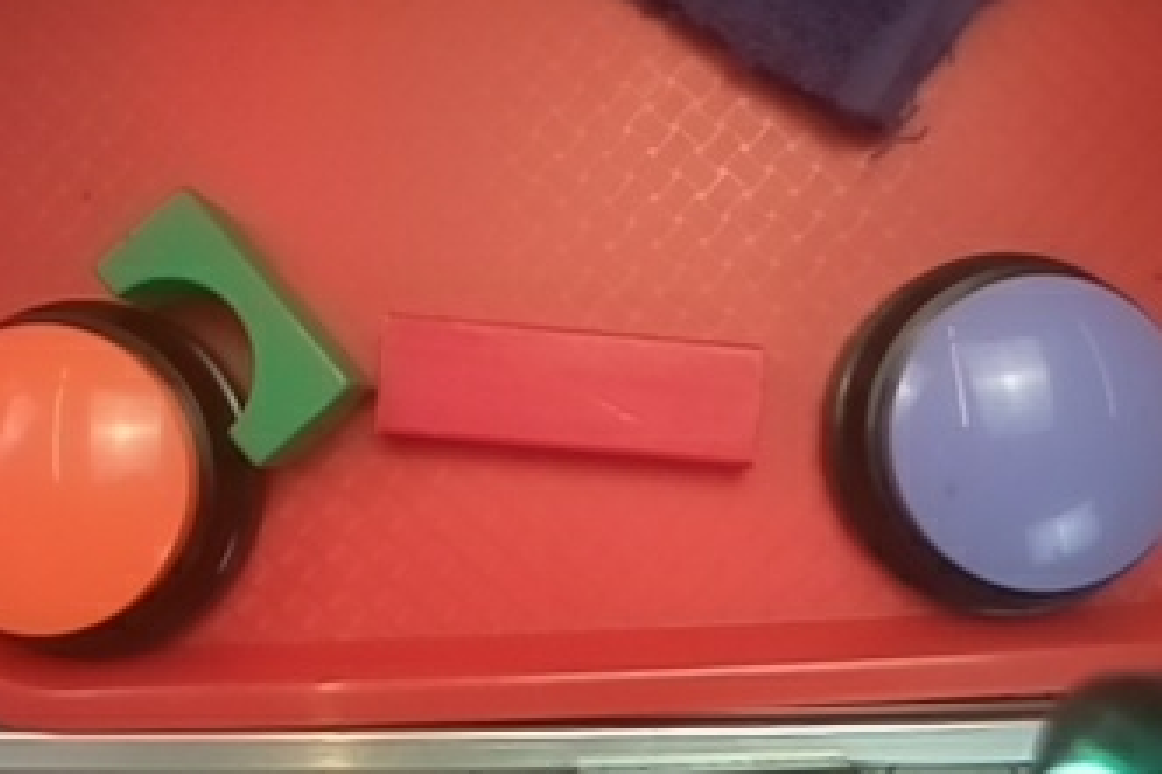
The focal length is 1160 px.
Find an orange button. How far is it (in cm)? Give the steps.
Position in the image: (47, 453)
Edge pixels: (45, 323), (45, 635)
Span in the image = 635 − 323 = 312 px
Real span ≈ 6.9 cm
Distance from the camera = focal length × real span / span in the image = 1160 × 6.9 / 312 = 25.7 cm
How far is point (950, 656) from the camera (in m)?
0.275
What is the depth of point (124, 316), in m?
0.264
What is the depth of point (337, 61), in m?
0.287
